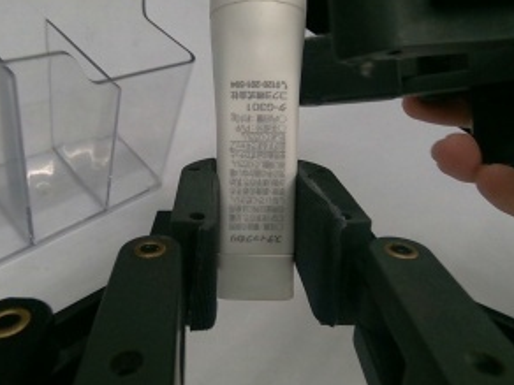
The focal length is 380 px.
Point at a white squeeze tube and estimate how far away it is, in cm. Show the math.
Location: (256, 4)
Edges: (219, 139), (296, 139)
Size in the image = 296 - 219 = 77 px
Real size ≈ 2.0 cm
Distance = focal length × real size / size in the image = 380 × 2.0 / 77 = 9.9 cm
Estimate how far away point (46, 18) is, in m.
0.173
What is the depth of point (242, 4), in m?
0.091
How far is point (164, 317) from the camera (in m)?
0.057
